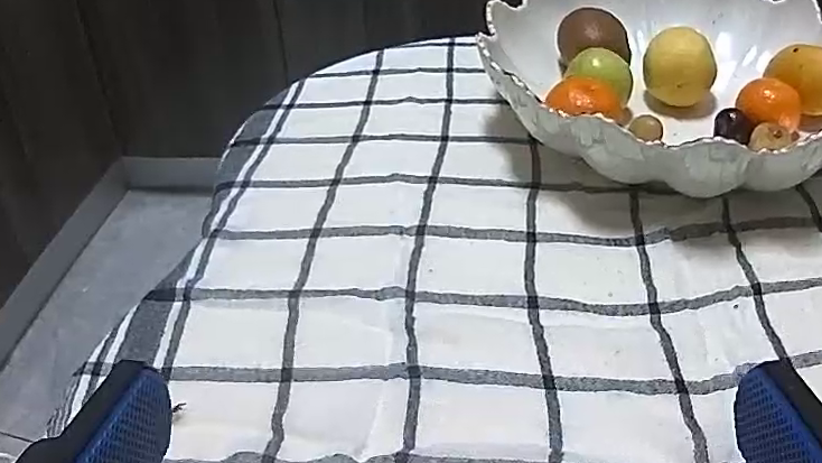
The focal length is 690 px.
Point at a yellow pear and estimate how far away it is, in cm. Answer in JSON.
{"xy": [681, 65], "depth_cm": 44.5}
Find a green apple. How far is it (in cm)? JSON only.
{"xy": [599, 71], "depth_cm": 44.6}
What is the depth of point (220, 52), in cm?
109.8
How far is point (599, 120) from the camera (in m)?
0.348
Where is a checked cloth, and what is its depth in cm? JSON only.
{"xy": [460, 305], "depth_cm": 33.4}
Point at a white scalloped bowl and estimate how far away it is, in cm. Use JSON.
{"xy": [697, 172], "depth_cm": 34.9}
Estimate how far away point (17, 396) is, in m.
0.846
